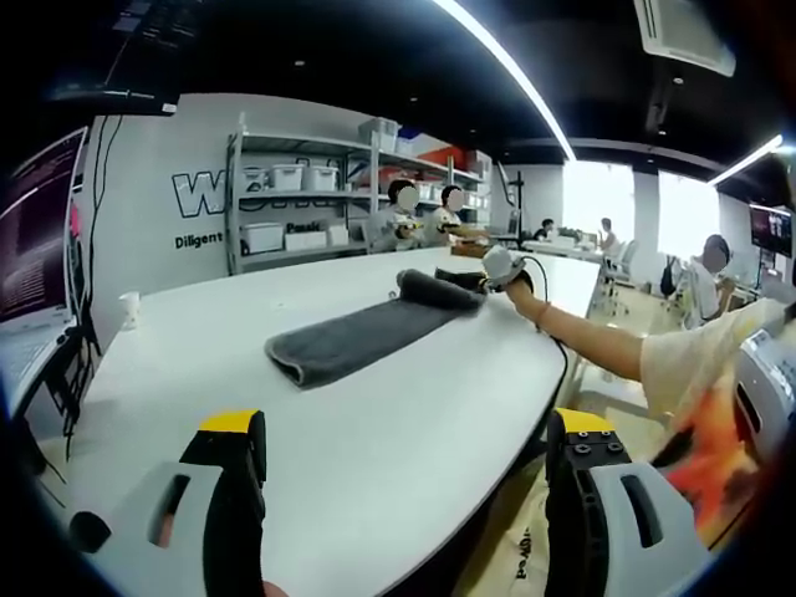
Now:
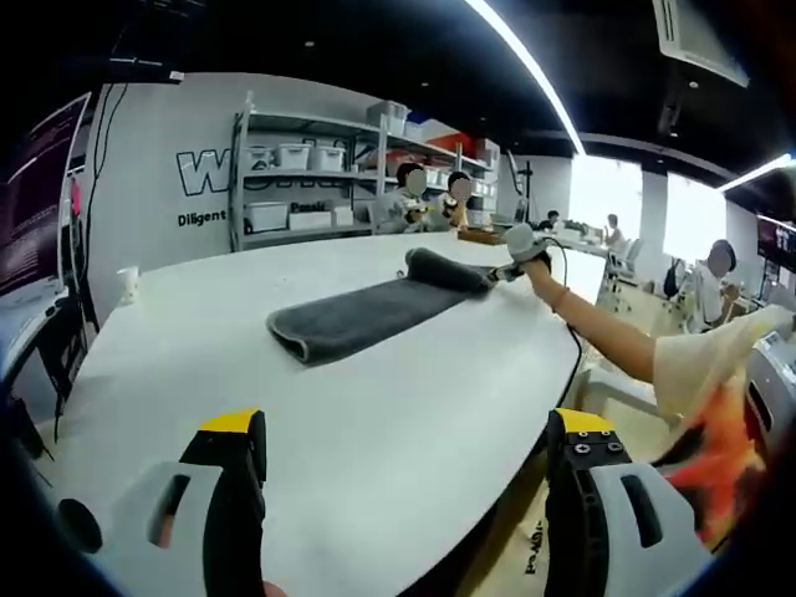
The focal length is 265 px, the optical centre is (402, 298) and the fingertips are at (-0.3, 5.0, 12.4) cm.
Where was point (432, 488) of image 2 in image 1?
[419, 496]
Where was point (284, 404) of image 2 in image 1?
[282, 426]
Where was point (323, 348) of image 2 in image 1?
[318, 371]
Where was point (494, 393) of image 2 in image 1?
[479, 407]
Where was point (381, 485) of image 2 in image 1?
[372, 497]
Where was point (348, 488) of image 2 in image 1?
[342, 500]
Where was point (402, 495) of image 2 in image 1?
[391, 504]
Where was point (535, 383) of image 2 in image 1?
[520, 396]
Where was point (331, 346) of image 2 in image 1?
[325, 369]
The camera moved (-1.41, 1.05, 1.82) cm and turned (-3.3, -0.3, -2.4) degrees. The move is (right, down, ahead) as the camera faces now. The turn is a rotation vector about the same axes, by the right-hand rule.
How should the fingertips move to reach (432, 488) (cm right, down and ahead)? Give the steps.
Match in image 1: (419, 496)
Lens distortion: too large to triangulate
Depth by eye ≈ 14.9 cm
Right of the camera ≈ 2.0 cm
Down from the camera ≈ 13.2 cm
Offset = (right, down, depth) - fingertips = (2.0, 13.2, 14.9) - (-0.3, 5.0, 12.4) = (2.3, 8.2, 2.5) cm
Would closing now pinch that exact spot? no
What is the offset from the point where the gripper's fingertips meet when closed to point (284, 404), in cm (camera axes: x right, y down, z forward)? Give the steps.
Match in image 1: (282, 426)
Lens distortion: too large to triangulate
Depth by eye ≈ 21.8 cm
Right of the camera ≈ -11.2 cm
Down from the camera ≈ 10.0 cm
Offset = (right, down, depth) - fingertips = (-11.2, 10.0, 21.8) - (-0.3, 5.0, 12.4) = (-10.9, 5.0, 9.4) cm
Would closing now pinch that exact spot? no
